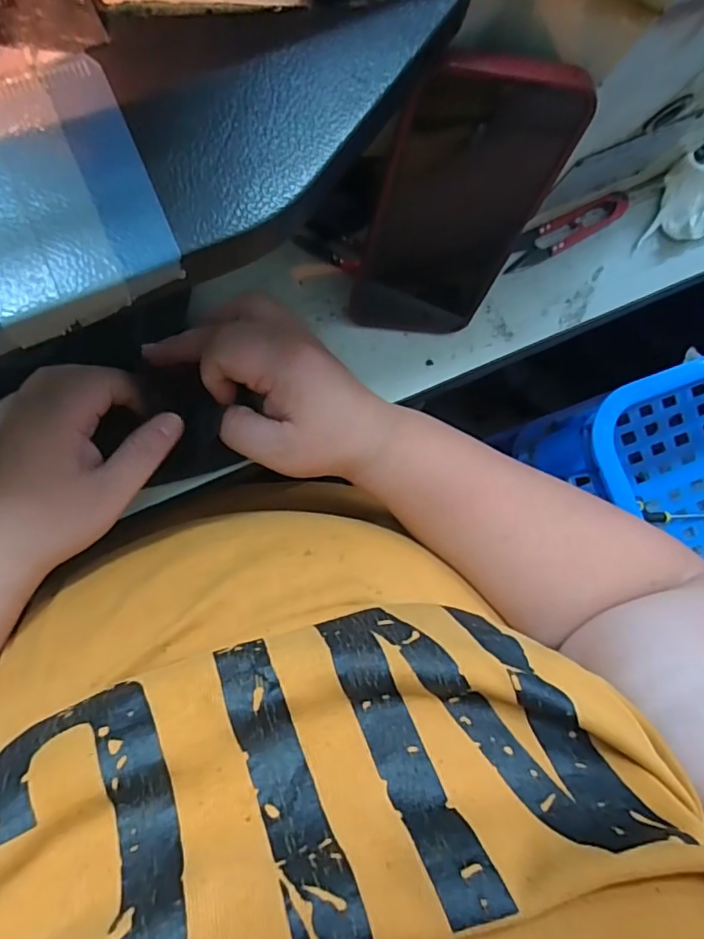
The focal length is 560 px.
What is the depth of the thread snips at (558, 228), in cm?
39.5
